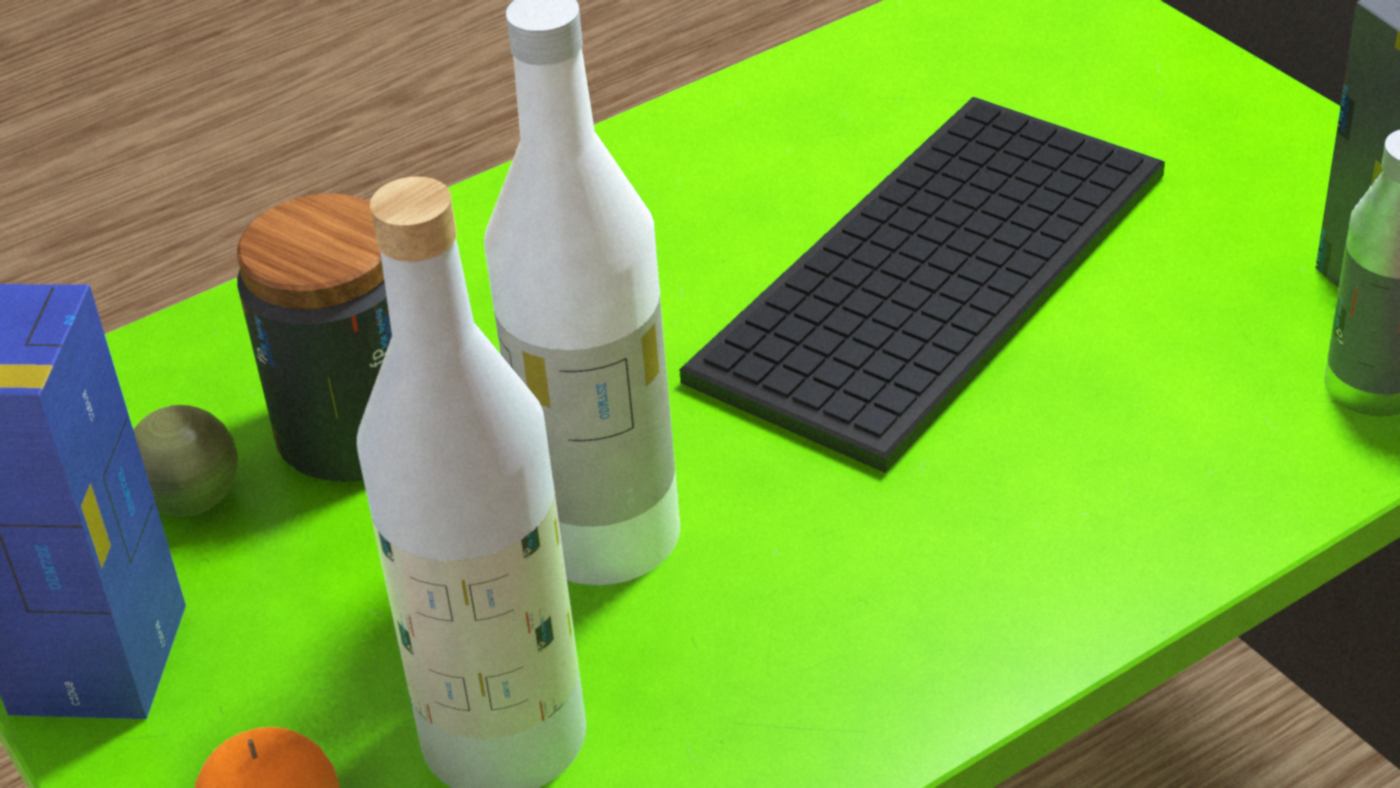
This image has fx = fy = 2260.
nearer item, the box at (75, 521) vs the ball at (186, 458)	the box
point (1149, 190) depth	131.0 centimeters
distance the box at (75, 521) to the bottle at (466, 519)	19.0 centimeters
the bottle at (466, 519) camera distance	89.2 centimeters
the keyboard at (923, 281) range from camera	123.5 centimeters
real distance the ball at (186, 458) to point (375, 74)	159.5 centimeters
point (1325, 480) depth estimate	112.5 centimeters
